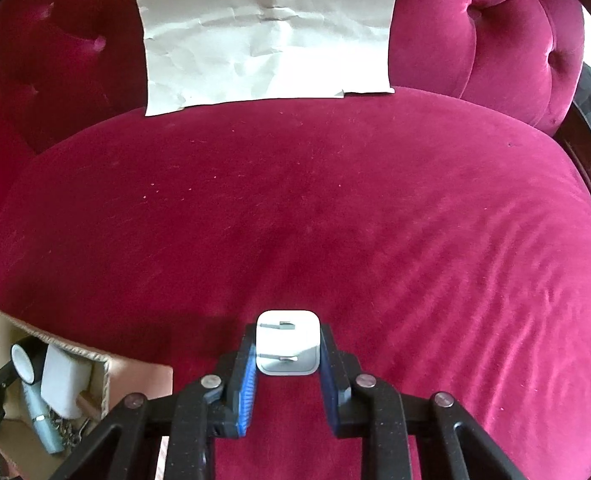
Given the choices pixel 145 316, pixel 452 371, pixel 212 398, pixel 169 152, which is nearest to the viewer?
pixel 212 398

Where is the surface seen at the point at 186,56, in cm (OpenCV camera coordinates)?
(-13.0, -23.0, 24.0)

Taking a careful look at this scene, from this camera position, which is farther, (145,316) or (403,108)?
(403,108)

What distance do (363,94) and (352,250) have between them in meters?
0.201

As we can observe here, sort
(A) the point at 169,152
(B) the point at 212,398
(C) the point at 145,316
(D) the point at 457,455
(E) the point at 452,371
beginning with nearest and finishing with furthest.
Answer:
(D) the point at 457,455 < (B) the point at 212,398 < (E) the point at 452,371 < (C) the point at 145,316 < (A) the point at 169,152

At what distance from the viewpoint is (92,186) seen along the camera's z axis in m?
0.222

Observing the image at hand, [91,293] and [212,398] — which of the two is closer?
[212,398]

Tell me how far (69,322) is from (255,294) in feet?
0.581

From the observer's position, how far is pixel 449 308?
5.99 inches

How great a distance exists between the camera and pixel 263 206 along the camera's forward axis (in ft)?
0.632

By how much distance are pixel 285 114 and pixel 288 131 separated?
0.028m

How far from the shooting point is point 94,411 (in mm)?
103

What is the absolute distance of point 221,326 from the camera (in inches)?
6.11

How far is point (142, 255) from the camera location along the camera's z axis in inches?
7.08

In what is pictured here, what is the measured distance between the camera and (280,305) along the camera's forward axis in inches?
6.31

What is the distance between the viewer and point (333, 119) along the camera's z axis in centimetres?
23.5

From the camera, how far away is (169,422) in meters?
0.055

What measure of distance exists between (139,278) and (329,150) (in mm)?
187

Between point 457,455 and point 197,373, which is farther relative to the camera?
point 197,373

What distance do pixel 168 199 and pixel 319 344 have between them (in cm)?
17.5

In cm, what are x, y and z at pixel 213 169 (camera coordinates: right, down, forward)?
(-7.1, -6.3, 21.3)

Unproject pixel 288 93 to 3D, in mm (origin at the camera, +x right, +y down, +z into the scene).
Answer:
(-7, -165, 258)

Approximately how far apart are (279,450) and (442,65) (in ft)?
1.456
